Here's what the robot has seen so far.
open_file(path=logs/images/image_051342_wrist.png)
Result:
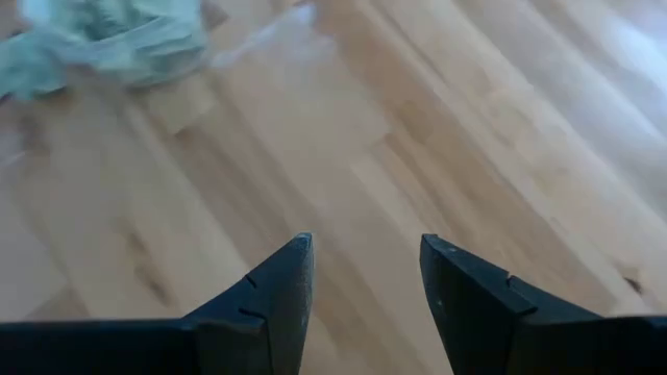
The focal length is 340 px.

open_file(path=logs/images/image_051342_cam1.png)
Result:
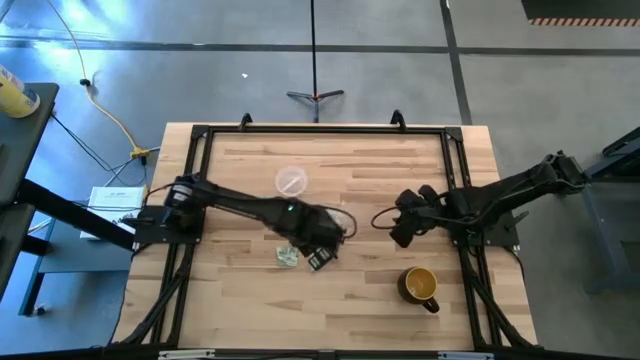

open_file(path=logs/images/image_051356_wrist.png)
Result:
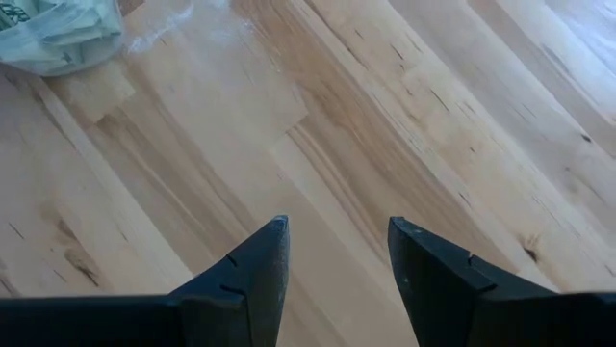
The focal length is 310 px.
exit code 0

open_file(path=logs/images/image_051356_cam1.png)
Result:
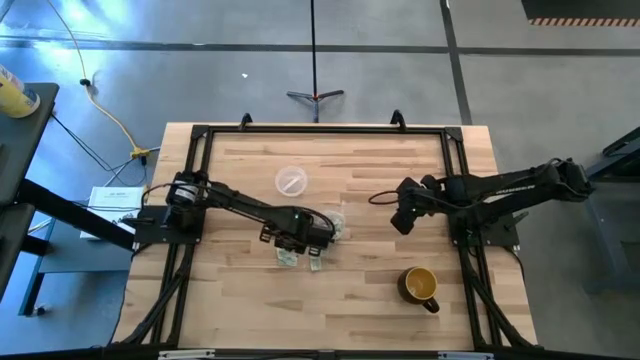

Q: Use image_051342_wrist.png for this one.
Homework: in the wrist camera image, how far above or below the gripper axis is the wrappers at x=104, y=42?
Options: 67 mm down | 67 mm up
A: 67 mm up
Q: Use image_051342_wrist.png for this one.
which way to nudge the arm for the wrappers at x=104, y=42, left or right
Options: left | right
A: left
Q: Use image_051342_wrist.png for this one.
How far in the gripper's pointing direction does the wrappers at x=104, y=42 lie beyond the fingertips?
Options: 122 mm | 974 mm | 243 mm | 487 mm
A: 122 mm
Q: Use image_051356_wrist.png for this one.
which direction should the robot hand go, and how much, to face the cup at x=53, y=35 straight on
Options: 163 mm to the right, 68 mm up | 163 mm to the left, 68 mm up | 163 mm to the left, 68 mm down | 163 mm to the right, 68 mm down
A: 163 mm to the left, 68 mm up
